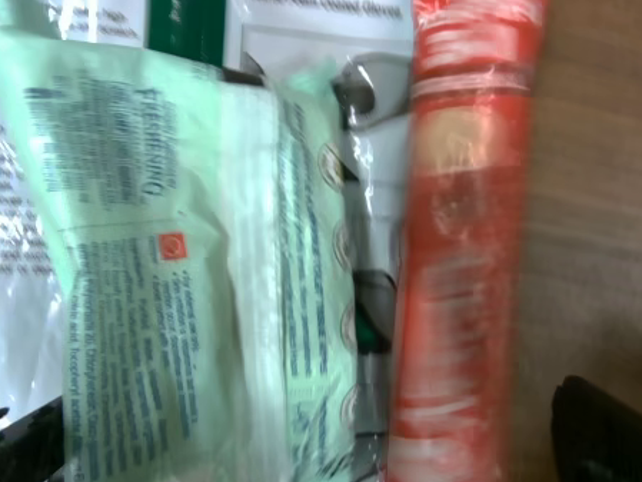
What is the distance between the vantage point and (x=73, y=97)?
9.6 cm

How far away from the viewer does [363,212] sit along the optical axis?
0.129 meters

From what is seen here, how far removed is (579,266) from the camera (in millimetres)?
148

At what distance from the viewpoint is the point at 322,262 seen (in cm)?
10.7

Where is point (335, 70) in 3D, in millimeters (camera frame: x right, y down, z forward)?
(4, -46, 124)

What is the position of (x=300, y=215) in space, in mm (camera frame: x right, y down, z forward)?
(-4, -6, 104)

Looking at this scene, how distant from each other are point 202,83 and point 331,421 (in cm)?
8.2

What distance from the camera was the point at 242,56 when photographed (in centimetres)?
12.3

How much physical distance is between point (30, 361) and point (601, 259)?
0.573 ft

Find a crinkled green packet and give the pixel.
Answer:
[149, 269]

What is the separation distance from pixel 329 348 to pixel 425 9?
0.088m

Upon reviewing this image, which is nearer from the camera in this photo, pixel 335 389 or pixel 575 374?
pixel 335 389

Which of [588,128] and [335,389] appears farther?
[588,128]

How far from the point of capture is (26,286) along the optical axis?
5.03 inches

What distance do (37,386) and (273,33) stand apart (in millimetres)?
116

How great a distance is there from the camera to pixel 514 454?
0.511ft

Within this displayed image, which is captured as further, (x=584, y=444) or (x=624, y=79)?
(x=624, y=79)

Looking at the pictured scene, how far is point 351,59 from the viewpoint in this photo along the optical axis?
12.4 cm
